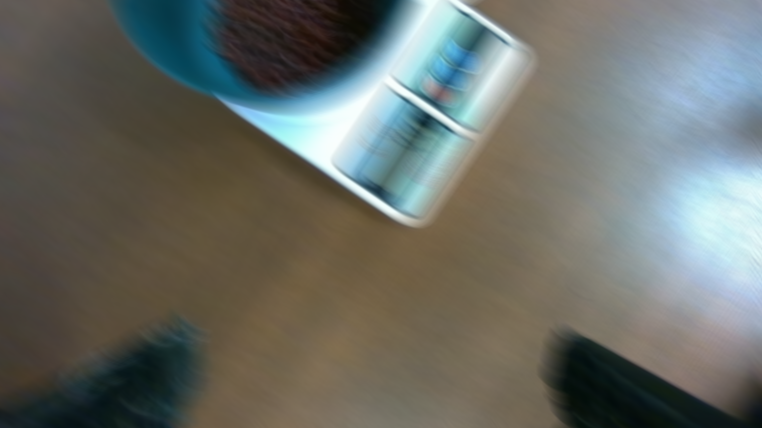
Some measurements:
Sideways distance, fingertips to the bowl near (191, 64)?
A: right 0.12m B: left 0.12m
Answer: B
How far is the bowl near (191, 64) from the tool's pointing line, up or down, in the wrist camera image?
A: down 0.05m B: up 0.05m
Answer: B
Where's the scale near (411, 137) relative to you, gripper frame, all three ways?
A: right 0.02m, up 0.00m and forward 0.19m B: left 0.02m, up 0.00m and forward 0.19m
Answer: A
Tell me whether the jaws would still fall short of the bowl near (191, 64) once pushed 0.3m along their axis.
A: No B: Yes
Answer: A
